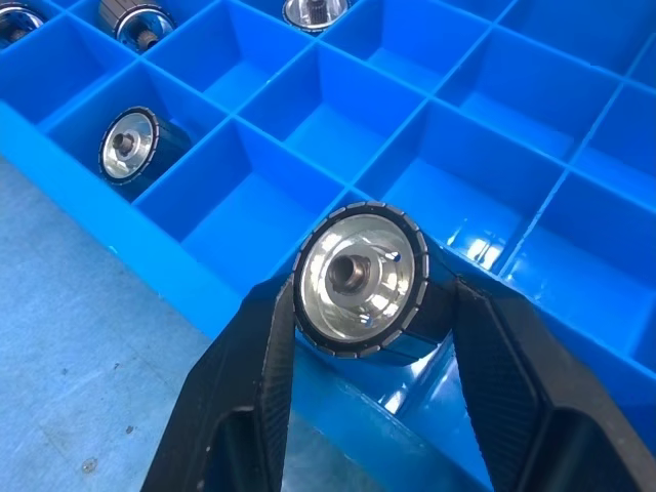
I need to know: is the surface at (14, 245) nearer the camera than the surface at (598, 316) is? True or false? False
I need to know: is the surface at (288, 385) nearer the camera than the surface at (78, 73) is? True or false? True
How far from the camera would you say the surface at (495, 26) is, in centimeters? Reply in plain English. In camera coordinates, the surface at (495, 26) has a depth of 16.6 cm.
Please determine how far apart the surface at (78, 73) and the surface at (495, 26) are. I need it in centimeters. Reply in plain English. The distance separating the surface at (78, 73) and the surface at (495, 26) is roughly 19.9 cm.
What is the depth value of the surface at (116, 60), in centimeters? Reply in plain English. The surface at (116, 60) appears at a camera distance of 18.5 cm.
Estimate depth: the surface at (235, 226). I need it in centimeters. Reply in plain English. Judging by eye, the surface at (235, 226) is 17.0 cm from the camera.
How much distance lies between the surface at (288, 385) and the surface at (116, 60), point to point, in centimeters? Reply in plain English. The actual distance between the surface at (288, 385) and the surface at (116, 60) is close to 17.7 cm.
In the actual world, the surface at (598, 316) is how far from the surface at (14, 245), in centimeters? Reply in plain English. The segment joining the surface at (598, 316) and the surface at (14, 245) has a length of 24.3 cm.
